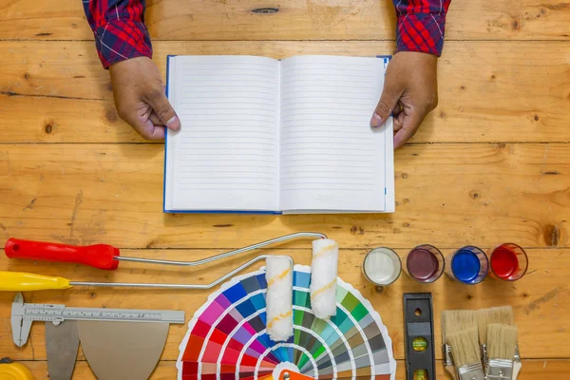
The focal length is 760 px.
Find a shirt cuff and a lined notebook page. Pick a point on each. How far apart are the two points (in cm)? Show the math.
Shirt cuff: pixel (122, 42), depth ≈ 99.0 cm
Lined notebook page: pixel (332, 134), depth ≈ 101.4 cm
Gap across the image ≈ 30.0 cm
Depth gap = 101.4 - 99.0 = 2.4 cm
Total distance = √(gap across the image² + depth gap²) = √(30.0² + 2.4²) = 30.1 cm
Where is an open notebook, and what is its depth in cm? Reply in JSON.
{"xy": [276, 136], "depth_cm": 102.4}
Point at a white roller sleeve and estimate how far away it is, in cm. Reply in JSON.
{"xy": [279, 297], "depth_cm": 97.6}
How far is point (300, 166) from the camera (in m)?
1.01
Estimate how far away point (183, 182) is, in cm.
101.3
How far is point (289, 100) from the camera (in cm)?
102.0
